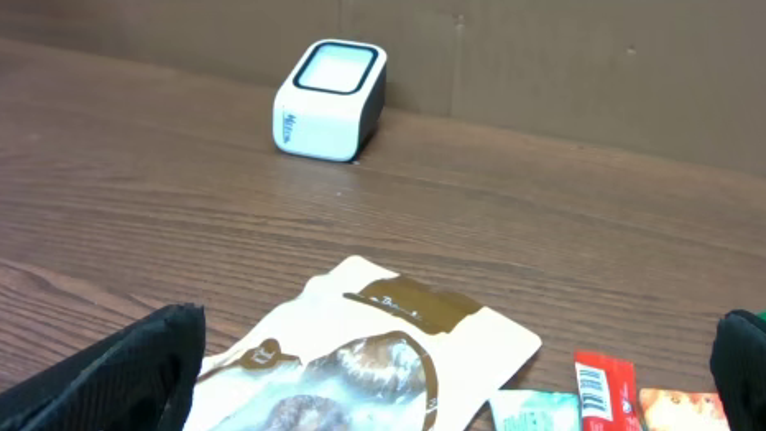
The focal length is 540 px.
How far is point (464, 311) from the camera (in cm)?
32.9
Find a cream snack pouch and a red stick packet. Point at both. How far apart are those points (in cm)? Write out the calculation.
Cream snack pouch: at (375, 357), depth ≈ 28.4 cm
Red stick packet: at (605, 377), depth ≈ 27.6 cm
Gap across the image ≈ 12.1 cm
Depth gap = 28.4 - 27.6 = 0.8 cm
Distance = sqrt(gap across the image^2 + depth gap^2) = sqrt(12.1^2 + 0.8^2) = 12.1 cm
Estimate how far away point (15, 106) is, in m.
0.582
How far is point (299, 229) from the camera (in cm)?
42.2
